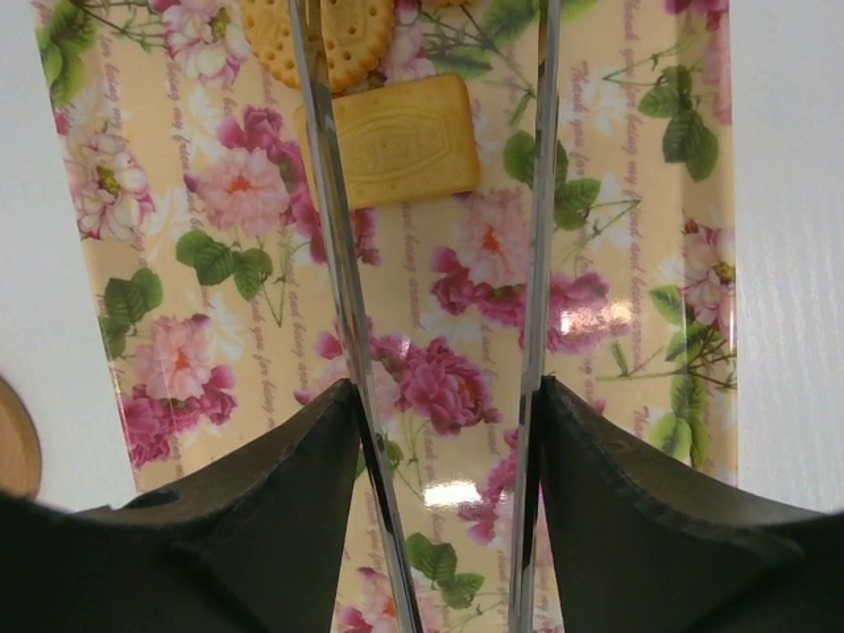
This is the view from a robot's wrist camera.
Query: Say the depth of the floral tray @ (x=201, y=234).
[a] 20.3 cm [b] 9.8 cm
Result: a
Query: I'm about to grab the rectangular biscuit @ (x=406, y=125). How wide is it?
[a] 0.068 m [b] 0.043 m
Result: b
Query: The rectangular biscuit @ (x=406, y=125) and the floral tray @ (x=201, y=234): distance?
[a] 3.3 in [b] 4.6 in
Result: a
